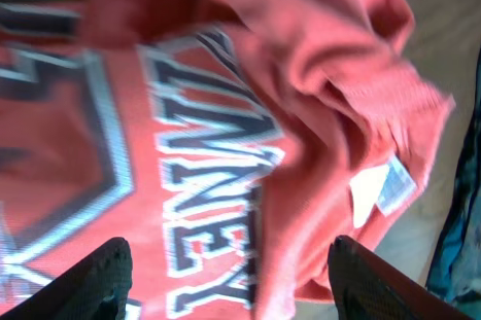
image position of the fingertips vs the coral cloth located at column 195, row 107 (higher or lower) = lower
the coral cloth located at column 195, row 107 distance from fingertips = 4.8 cm
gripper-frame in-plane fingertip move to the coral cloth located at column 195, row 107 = 1.1 cm to the left, 3.1 cm up
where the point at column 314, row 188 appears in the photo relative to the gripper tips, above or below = above
